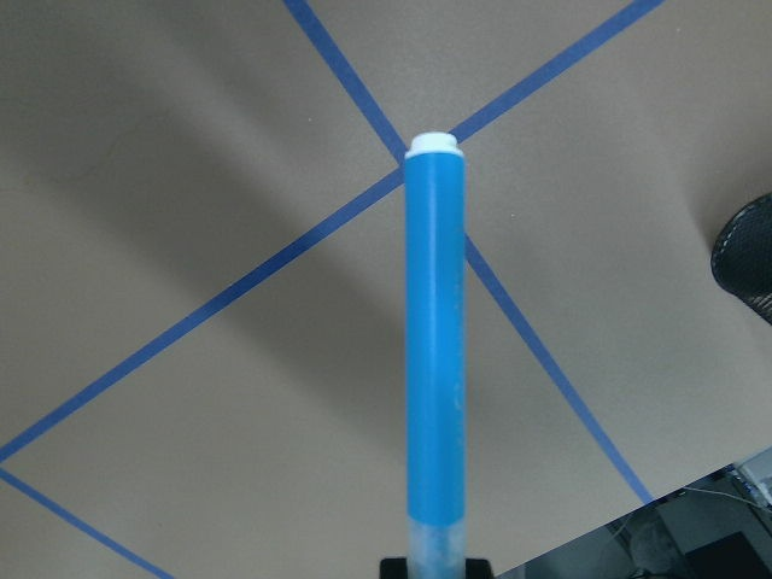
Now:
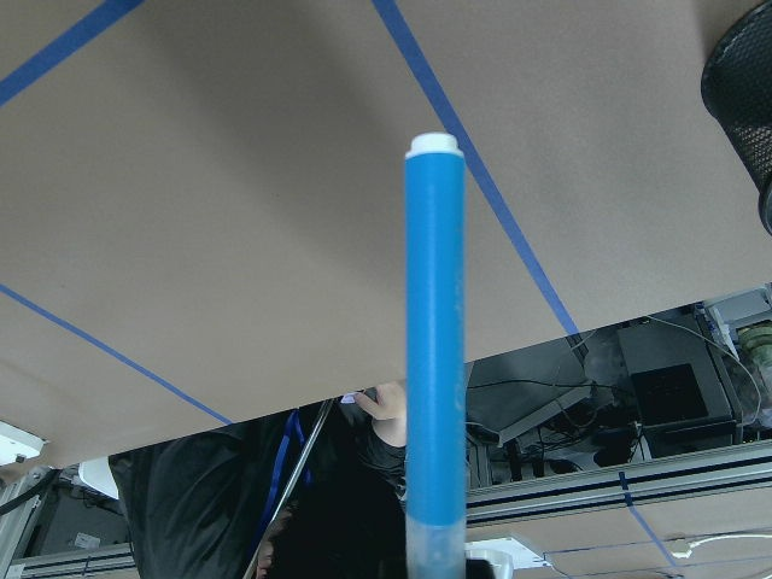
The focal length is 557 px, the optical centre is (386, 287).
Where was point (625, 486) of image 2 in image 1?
out of view
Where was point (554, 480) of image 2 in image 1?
out of view
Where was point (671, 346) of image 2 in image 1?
[716, 516]
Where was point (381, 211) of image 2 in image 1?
hidden
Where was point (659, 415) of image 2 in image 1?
out of view
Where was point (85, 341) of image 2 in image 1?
out of view
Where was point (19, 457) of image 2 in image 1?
out of view
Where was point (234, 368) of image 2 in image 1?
out of view
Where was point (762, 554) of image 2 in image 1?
out of view
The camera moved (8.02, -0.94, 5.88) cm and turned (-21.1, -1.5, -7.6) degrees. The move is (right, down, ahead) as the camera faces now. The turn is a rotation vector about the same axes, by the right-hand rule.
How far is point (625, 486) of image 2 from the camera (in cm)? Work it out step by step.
In image 1: out of view, so can't triangulate
Depth ≈ 97.1 cm
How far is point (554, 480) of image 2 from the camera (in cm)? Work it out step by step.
In image 1: out of view, so can't triangulate
Depth ≈ 104.5 cm
